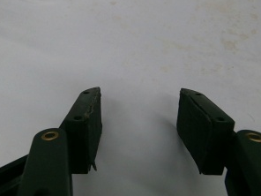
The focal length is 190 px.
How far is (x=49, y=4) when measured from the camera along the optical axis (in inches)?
6.33

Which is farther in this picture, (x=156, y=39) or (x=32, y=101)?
(x=156, y=39)

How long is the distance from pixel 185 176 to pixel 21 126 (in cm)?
9.5

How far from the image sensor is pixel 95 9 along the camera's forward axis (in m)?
0.16

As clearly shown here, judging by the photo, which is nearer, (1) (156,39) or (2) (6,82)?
(2) (6,82)

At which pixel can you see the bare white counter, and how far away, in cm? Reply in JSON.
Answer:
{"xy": [123, 48], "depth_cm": 14.3}

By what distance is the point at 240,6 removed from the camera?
0.18 meters

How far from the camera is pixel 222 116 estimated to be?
72 mm

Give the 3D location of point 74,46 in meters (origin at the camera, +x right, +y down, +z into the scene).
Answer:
(-0.041, -0.038, 0.140)

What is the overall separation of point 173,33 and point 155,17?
0.02 metres

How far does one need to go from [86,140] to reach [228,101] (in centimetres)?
9.9

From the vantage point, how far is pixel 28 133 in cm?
10.5

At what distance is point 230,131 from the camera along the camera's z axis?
7.0 cm

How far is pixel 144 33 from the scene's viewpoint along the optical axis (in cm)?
15.2

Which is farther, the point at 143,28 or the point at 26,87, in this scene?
the point at 143,28

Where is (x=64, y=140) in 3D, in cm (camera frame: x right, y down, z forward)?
(-2.2, 1.4, 6.4)

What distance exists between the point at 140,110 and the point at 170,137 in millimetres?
24

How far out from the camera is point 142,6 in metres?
0.17
